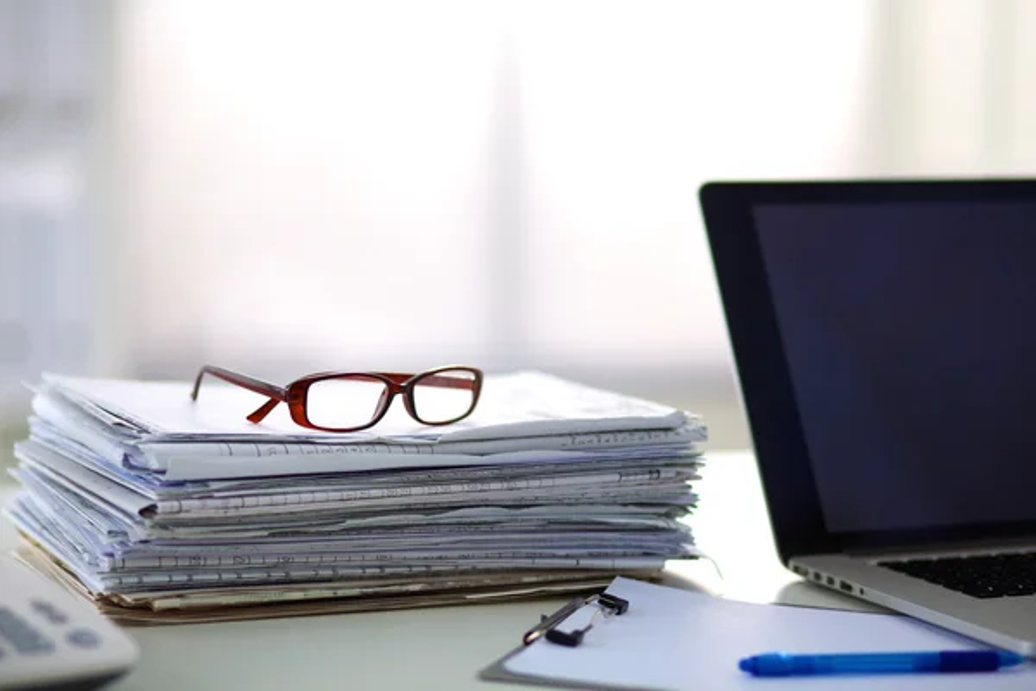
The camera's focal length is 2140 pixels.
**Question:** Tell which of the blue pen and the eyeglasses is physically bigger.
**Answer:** The eyeglasses is bigger.

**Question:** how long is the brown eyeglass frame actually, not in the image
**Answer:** I'd put the brown eyeglass frame at 0.153 m.

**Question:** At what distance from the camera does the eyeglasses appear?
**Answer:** The depth is 1.274 m.

